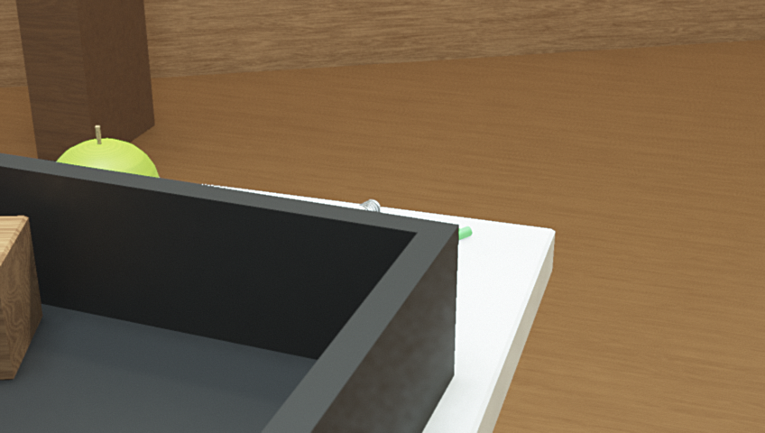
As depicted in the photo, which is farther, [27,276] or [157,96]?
[157,96]

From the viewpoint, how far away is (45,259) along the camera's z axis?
0.53m

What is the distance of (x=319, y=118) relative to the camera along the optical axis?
349.3cm

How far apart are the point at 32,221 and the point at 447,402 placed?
0.711 ft

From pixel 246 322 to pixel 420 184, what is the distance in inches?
99.11

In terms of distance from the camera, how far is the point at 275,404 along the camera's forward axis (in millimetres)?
467

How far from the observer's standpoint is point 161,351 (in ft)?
1.66

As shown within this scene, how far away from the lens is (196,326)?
20.33 inches

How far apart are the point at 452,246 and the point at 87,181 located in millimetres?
173

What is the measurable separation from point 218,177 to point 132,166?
2489 millimetres

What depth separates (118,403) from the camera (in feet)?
1.53

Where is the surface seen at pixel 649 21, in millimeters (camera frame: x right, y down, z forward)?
(1018, -743, 4190)

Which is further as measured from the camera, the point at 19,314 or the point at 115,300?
the point at 115,300

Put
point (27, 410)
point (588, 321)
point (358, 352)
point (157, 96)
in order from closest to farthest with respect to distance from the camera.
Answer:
1. point (358, 352)
2. point (27, 410)
3. point (588, 321)
4. point (157, 96)

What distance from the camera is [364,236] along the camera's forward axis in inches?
18.27

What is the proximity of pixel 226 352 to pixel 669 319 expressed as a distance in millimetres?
1974

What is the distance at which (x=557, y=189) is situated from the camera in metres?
2.98

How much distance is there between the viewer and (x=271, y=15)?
3.87 m

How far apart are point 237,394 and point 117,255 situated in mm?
95

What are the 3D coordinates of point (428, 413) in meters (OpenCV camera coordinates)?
(0.019, 0.082, 0.460)

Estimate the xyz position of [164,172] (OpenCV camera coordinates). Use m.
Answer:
(-0.611, -0.123, 3.087)

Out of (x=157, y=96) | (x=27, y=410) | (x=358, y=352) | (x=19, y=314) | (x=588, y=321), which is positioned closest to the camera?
(x=358, y=352)
